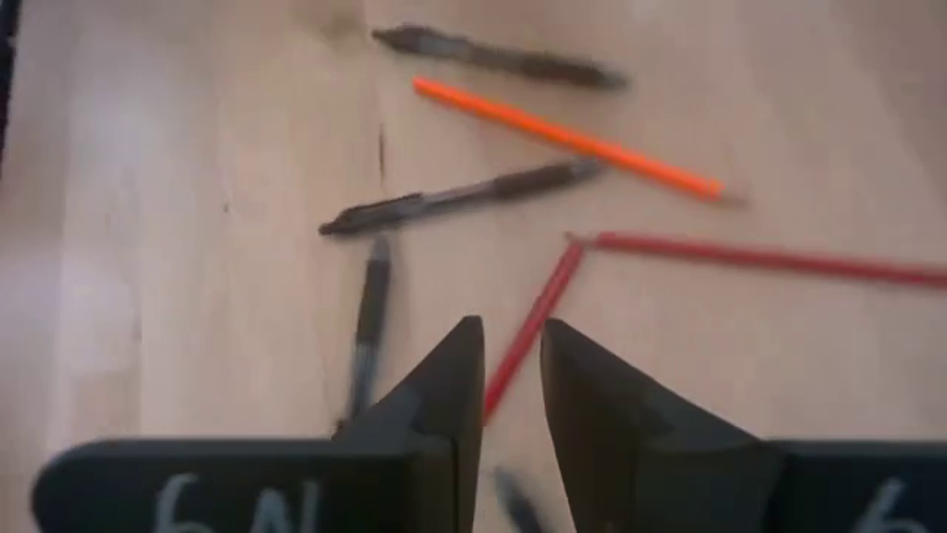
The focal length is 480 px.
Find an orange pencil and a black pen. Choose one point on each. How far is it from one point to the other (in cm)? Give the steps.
Orange pencil: at (468, 102), depth: about 24.7 cm
Black pen: at (370, 216), depth: about 23.7 cm
Gap across the image: about 7.7 cm
Depth gap = 24.7 - 23.7 = 1.0 cm
Distance = sqrt(gap across the image^2 + depth gap^2) = sqrt(7.7^2 + 1.0^2) = 7.8 cm
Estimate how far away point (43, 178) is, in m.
0.280
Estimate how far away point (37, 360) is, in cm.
24.5
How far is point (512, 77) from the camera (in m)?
0.253
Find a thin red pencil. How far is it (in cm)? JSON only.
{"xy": [570, 258], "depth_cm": 21.8}
